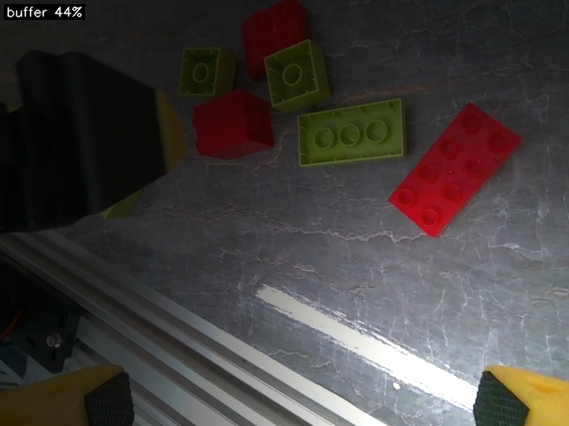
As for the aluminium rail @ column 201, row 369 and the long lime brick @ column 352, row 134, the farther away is the aluminium rail.
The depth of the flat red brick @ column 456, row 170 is eight inches.
